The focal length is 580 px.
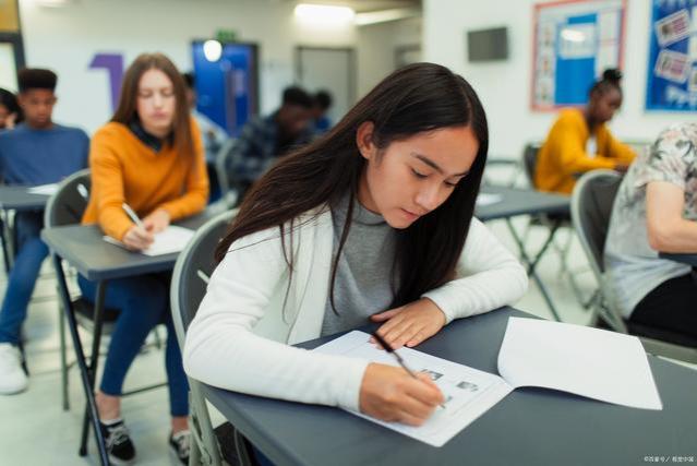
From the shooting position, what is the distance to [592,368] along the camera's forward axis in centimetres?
85

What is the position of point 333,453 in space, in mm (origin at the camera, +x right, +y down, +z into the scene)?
(-17, 245, 648)

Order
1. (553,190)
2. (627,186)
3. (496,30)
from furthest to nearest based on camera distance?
(496,30)
(553,190)
(627,186)

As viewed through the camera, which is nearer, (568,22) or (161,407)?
(161,407)

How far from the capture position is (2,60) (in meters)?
6.85

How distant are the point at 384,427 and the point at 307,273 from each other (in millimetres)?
373

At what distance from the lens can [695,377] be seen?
2.77ft

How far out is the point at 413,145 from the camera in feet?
3.02

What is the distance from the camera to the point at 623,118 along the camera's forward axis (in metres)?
4.87

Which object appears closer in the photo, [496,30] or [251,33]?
[496,30]

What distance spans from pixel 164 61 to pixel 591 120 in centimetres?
248

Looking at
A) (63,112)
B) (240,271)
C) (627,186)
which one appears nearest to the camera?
(240,271)

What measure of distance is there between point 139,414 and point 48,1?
657 cm

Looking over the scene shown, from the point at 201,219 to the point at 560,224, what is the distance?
192 cm

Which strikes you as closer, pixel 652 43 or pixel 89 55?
pixel 652 43

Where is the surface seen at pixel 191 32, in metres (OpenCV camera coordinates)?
(-2.17, -2.77, 8.05)

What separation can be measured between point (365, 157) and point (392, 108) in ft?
0.37

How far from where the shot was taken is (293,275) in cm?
102

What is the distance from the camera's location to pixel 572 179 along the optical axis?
3336 mm

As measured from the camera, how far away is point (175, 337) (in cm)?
174

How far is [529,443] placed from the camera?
67 cm

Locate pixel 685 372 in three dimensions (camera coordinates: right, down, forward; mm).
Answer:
(497, 206, 861)

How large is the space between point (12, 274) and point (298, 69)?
7244mm
